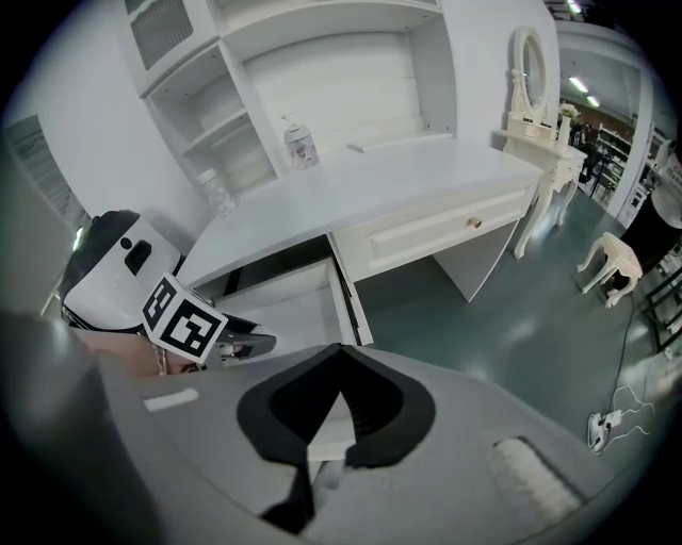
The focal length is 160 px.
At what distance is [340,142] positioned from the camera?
599mm

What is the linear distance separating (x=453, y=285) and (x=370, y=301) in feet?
1.724

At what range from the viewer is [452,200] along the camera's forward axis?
0.817ft

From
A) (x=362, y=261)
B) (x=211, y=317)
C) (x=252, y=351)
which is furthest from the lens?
(x=362, y=261)

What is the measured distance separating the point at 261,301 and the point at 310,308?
0.137 metres

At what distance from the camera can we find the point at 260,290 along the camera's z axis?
365mm

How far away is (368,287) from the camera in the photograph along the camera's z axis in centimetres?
99.9

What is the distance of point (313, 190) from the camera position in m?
0.338

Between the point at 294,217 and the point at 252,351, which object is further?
the point at 294,217

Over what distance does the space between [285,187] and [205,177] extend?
0.242 metres

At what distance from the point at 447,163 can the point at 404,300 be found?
2.459 feet

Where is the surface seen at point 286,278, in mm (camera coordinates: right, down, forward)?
(-126, 24, 358)

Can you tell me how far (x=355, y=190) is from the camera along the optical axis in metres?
0.286

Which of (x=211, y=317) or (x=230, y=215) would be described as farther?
(x=230, y=215)

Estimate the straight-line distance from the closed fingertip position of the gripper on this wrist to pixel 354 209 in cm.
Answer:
19.9

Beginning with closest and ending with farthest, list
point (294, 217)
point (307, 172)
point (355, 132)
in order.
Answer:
point (294, 217), point (307, 172), point (355, 132)

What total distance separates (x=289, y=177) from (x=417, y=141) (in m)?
0.479

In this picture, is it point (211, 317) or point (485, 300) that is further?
point (485, 300)

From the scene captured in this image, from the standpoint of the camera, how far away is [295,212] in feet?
0.942

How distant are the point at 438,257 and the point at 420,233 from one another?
82.9cm

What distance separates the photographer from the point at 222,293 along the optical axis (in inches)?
16.26

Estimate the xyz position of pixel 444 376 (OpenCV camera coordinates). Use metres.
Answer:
(0.050, 0.053, 0.062)

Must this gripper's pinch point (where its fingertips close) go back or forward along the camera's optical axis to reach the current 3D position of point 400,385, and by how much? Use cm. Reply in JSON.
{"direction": "back", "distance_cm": 4.9}

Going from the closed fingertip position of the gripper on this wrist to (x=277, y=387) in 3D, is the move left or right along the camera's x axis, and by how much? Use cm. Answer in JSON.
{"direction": "left", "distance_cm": 2.0}

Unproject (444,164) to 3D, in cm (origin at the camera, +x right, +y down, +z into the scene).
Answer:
(23.4, -23.4, 29.0)

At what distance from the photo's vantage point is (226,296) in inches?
14.56

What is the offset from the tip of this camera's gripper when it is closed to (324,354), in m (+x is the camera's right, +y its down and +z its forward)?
(-0.003, 0.000, -0.016)
